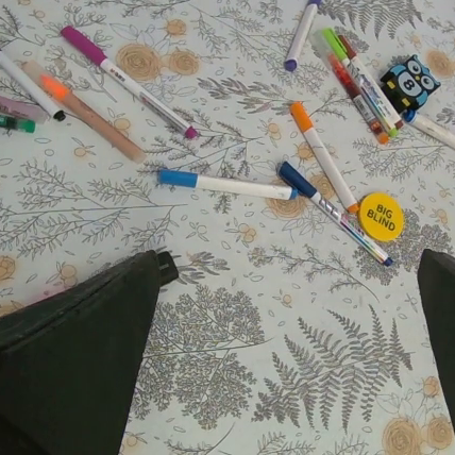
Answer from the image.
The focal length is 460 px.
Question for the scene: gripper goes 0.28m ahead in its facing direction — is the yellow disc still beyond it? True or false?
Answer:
False
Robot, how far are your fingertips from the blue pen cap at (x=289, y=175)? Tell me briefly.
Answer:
The straight-line distance between the gripper tips and the blue pen cap at (x=289, y=175) is 0.279m.
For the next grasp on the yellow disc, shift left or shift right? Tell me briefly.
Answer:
With the gripper as reference, the yellow disc sits to the right.
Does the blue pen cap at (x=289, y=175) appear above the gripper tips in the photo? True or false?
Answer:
True.
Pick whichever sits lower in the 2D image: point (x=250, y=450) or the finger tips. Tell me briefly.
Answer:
Point (x=250, y=450) is lower in the 2D image.
